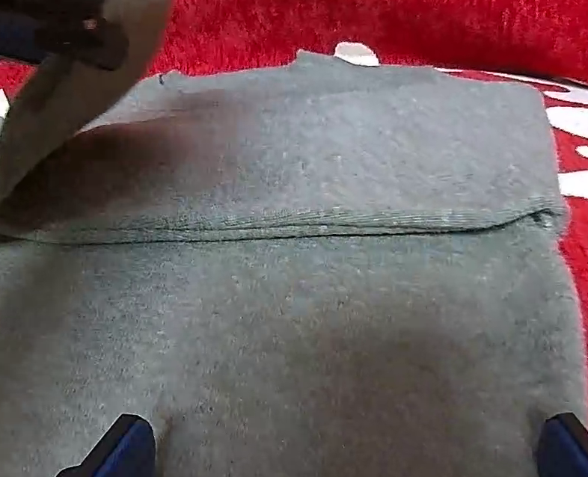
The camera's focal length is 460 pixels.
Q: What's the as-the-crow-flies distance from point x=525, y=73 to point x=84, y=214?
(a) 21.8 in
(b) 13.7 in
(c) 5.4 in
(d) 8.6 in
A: b
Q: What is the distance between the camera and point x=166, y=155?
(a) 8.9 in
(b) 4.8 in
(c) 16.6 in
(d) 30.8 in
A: a
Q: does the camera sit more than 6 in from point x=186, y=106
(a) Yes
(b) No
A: a
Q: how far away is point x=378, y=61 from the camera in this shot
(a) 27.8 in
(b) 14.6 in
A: b
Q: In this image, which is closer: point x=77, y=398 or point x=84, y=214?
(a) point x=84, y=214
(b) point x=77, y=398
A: b
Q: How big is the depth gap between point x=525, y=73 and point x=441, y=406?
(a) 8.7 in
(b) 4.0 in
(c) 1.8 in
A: a
